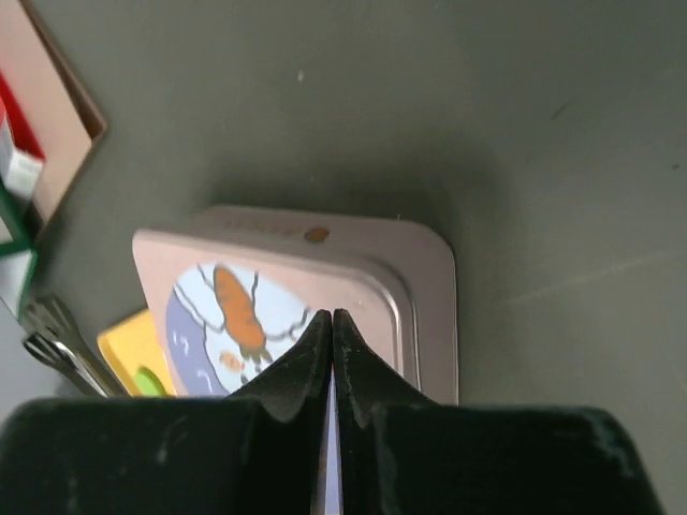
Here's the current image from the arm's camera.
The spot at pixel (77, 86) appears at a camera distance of 0.304 m.
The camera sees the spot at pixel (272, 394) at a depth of 0.076 m.
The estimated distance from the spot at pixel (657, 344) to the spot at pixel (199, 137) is 0.261 m.
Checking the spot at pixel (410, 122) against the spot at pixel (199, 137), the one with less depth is the spot at pixel (410, 122).
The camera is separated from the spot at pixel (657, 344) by 0.168 m.
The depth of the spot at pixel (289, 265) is 0.179 m.
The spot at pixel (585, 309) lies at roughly 0.178 m from the camera.
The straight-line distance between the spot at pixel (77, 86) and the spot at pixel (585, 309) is 0.355 m.
